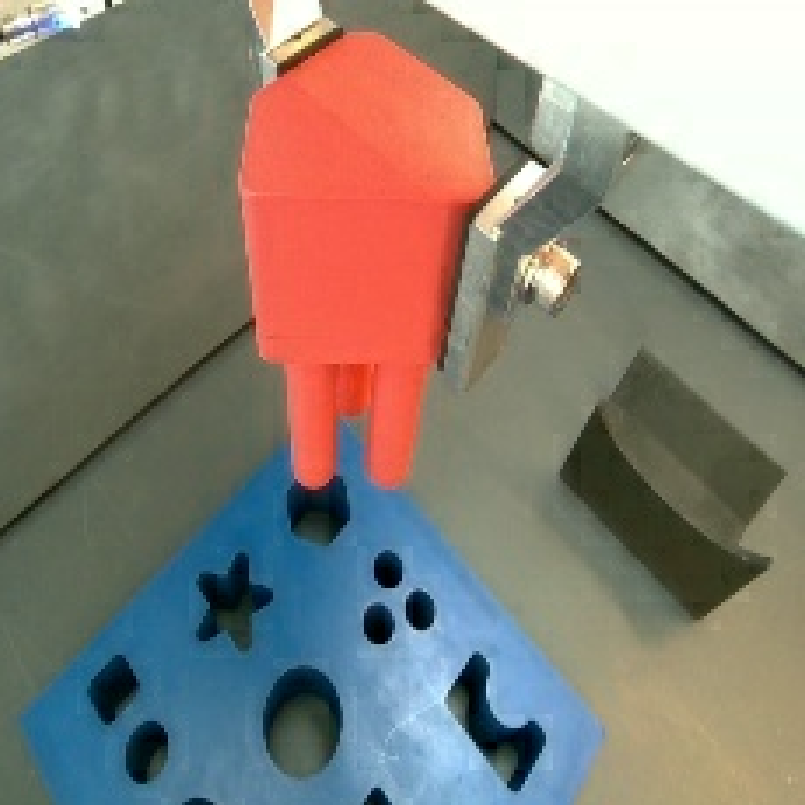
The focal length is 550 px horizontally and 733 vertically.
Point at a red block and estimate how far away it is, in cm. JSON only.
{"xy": [358, 197], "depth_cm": 11.6}
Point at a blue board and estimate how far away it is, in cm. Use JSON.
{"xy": [316, 684], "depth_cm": 33.3}
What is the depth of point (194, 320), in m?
0.454
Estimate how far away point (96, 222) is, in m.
0.408
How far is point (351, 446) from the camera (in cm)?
37.9
